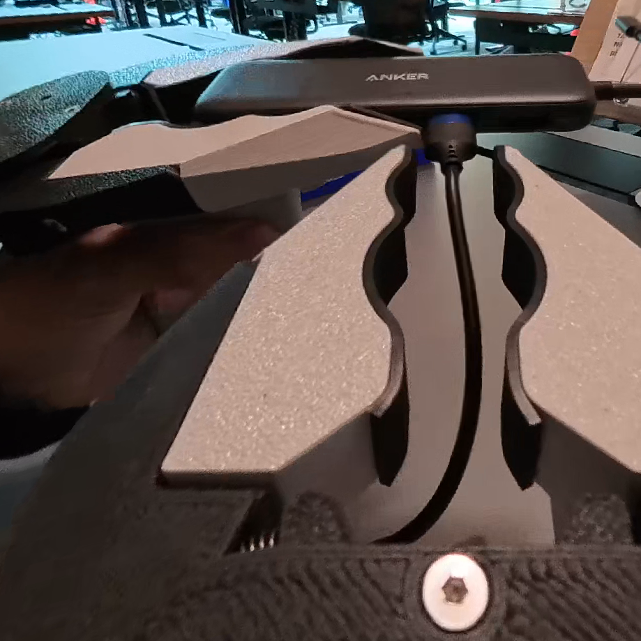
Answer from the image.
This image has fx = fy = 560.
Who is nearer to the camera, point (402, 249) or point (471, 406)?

Point (402, 249)

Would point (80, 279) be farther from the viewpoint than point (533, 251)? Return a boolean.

True

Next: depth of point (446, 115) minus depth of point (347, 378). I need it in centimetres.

~6.9 cm

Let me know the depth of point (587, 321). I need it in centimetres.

~7.7 cm

